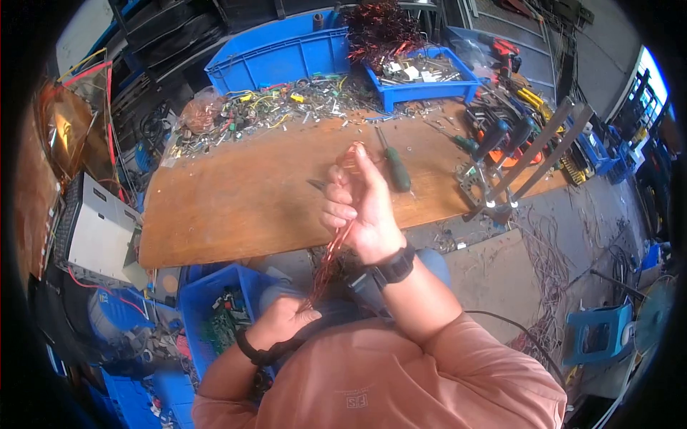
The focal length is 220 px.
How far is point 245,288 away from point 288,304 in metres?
0.52

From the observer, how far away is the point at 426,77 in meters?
0.48

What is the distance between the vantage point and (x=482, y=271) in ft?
3.22

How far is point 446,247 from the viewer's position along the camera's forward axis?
42.87 inches

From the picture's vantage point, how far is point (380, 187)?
0.829ft

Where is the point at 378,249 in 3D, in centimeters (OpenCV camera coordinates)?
(3.4, 4.7, 25.9)

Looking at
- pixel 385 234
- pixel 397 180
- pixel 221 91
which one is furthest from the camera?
pixel 221 91

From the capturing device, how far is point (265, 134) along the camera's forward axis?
0.55 meters

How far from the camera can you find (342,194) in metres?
0.25

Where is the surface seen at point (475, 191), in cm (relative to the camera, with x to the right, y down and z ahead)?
(27.1, -3.9, 42.2)

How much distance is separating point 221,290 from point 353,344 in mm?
897

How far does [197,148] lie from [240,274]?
47.2 centimetres

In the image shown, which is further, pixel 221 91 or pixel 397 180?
pixel 221 91

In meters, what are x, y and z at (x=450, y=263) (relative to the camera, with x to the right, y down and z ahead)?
(0.515, 0.277, 1.022)

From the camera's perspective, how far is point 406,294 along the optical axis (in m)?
0.27

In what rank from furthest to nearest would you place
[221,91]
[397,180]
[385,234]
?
[221,91], [397,180], [385,234]

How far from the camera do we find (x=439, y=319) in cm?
27.1

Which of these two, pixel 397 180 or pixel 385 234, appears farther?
pixel 397 180

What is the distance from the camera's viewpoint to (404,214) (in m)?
0.43

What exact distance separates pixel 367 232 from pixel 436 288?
134 mm

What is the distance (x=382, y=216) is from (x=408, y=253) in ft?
0.20

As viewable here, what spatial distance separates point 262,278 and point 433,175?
2.583ft
